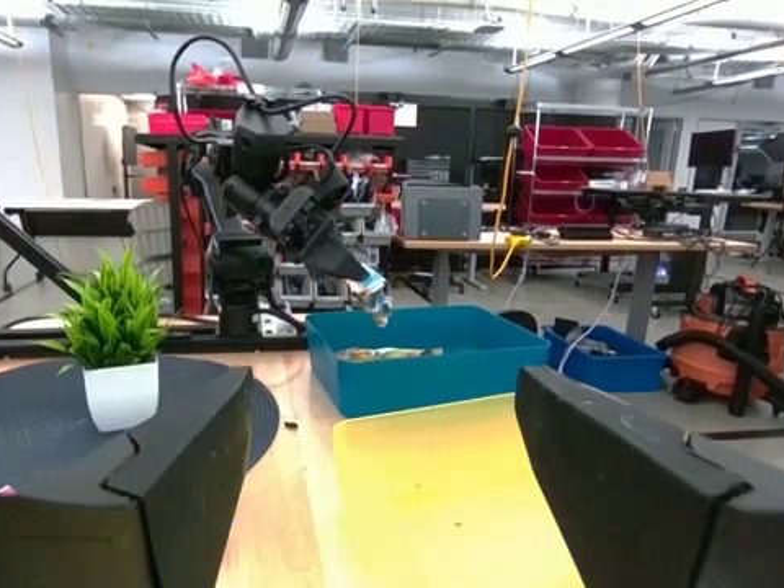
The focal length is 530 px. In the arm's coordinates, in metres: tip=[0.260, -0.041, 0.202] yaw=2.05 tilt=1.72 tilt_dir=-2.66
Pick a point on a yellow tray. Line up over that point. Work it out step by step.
Yellow tray: at (448, 521)
Going straight down, the gripper lands: below the image
Offset right in the image ~ 0.076 m
Offset up in the image ~ 0.243 m
Image right, in the arm's axes = (cos(yaw), sin(yaw)) = (cos(2.05), sin(2.05)) = (-0.461, 0.887)
Image up, in the arm's axes = (-sin(yaw), cos(yaw)) = (-0.887, -0.461)
Move = offset right * image right + offset up * image up = 0.076 * (-0.461, 0.887) + 0.243 * (-0.887, -0.461) = (-0.251, -0.045) m
New position = tip + move = (0.260, -0.041) + (-0.251, -0.045) = (0.009, -0.086) m
Distance to move = sqrt((-0.251)**2 + (-0.045)**2) = 0.255 m
Lined up before moving (within 0.02 m)? 0.255 >= 0.02, so no
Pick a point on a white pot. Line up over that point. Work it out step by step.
White pot: at (121, 386)
Going straight down, the gripper lands: below the image
Offset right in the image ~ -0.207 m
Offset up in the image ~ 0.352 m
Image right, in the arm's axes = (cos(yaw), sin(yaw)) = (cos(2.05), sin(2.05)) = (-0.461, 0.887)
Image up, in the arm's axes = (-sin(yaw), cos(yaw)) = (-0.887, -0.461)
Move = offset right * image right + offset up * image up = -0.207 * (-0.461, 0.887) + 0.352 * (-0.887, -0.461) = (-0.217, -0.346) m
New position = tip + move = (0.260, -0.041) + (-0.217, -0.346) = (0.043, -0.387) m
Distance to move = sqrt((-0.217)**2 + (-0.346)**2) = 0.408 m
Lined up before moving (within 0.02 m)? 0.408 >= 0.02, so no
